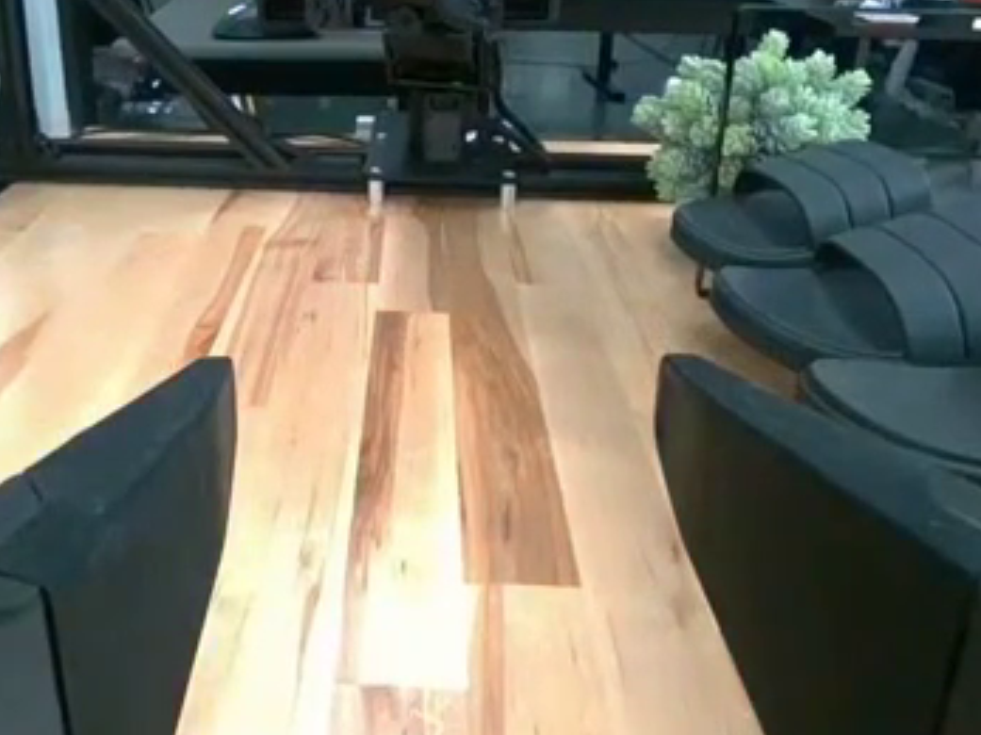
Does the TCP fall short of the slide strap located at (979, 286) after 10 cm along its heading? Write 1 for yes and 0 for no. 1
The slide strap located at (979, 286), relative to the gripper: left side or right side? Right.
